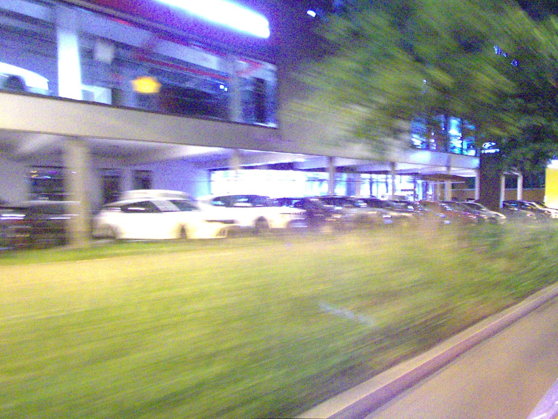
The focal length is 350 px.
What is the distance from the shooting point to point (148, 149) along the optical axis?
19.9m

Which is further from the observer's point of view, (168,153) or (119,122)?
(168,153)

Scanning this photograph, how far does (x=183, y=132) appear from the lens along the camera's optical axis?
518 inches

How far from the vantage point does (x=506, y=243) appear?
656cm

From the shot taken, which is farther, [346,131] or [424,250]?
[346,131]

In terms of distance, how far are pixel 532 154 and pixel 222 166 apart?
763 inches

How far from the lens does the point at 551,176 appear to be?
33900mm

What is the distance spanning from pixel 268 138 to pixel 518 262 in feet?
37.5

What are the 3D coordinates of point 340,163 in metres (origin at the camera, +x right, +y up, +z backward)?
(4.52, 3.27, -25.20)

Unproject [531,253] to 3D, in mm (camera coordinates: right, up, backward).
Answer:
(5364, -899, -7166)

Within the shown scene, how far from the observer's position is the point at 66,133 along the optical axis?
10870mm

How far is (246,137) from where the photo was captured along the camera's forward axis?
14859 mm

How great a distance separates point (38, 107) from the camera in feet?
34.3

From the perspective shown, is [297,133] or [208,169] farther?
[208,169]

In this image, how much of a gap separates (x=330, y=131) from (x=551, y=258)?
4.69 m

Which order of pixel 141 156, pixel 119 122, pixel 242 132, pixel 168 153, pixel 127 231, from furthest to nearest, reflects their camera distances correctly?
pixel 141 156
pixel 168 153
pixel 242 132
pixel 119 122
pixel 127 231

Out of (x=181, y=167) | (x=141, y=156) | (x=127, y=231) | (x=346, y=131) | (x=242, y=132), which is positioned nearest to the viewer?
(x=346, y=131)

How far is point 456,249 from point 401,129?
2351 mm

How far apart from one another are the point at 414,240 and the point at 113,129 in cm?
1026

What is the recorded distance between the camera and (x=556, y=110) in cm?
1318

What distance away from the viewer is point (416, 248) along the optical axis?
17.7ft

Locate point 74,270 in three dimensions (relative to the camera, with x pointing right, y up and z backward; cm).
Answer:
(-345, -99, -601)

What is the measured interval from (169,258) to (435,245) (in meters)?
5.15
